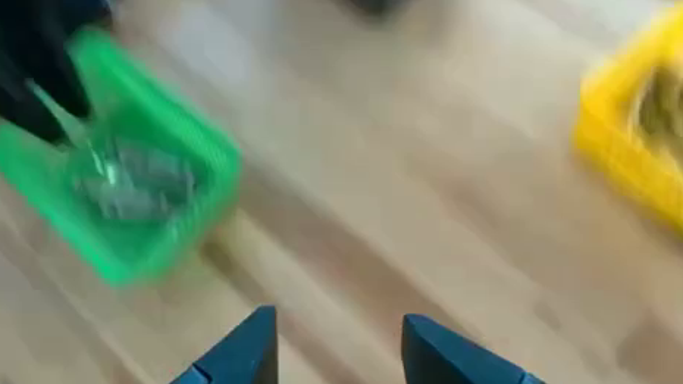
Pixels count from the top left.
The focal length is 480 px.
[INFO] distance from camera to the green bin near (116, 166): 36.4 cm
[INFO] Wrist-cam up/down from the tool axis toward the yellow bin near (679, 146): up
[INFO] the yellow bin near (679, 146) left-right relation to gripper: right
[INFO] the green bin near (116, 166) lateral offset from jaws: 15.8 cm left
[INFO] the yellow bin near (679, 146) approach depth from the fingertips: 21.6 cm
